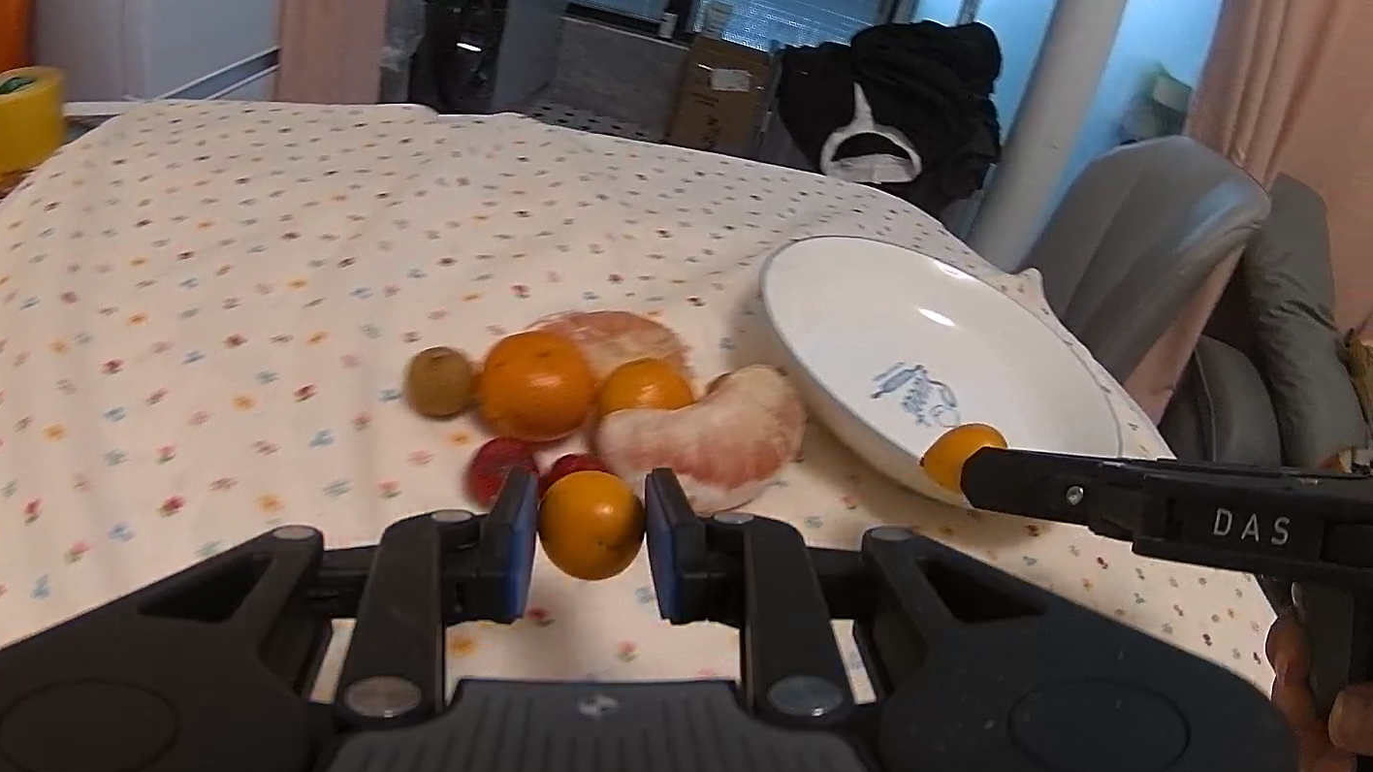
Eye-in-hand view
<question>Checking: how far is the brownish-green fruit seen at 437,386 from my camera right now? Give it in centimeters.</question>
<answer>The depth is 26.1 cm.</answer>
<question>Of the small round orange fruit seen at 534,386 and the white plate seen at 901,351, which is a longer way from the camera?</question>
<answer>The white plate, it's more distant.</answer>
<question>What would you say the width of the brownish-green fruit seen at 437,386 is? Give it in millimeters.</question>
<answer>Probably around 27 mm.</answer>
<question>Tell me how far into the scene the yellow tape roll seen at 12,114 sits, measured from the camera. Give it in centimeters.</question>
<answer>I'd say 33.3 cm.</answer>
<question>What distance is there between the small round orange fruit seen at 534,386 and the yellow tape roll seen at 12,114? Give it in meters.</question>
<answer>Best guess: 0.390 m.</answer>
